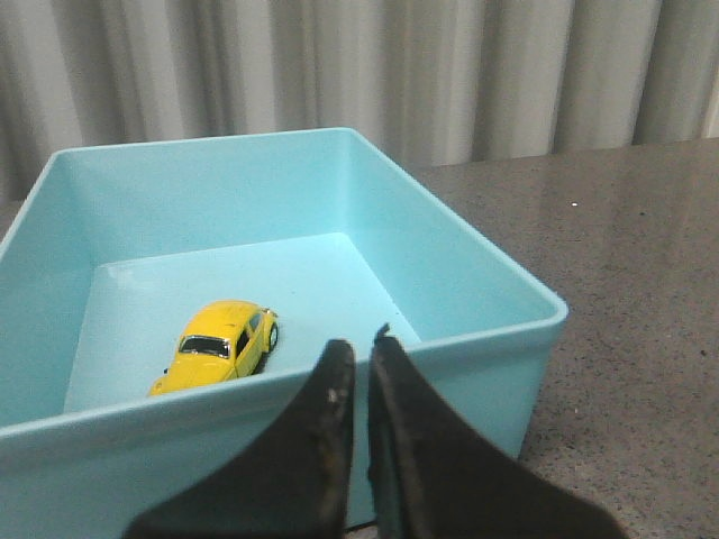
Seen from the camera, the spot at (164, 419) lies at a depth of 182 mm.
The z-distance from the camera to the spot at (478, 47) is 654 mm.
The distance from the camera to the spot at (240, 163) is 445 mm.
Of the spot at (483, 52) and the spot at (662, 464), nearest the camera position is the spot at (662, 464).
The segment joining the spot at (164, 419) and the spot at (240, 163) has a length of 292 mm.
In camera coordinates, the spot at (161, 128) has a depth of 598 mm.
The distance from the camera to the spot at (315, 473) is 63 mm.
The 3D distance between the spot at (483, 52) and the spot at (315, 473) comes to 679 mm.
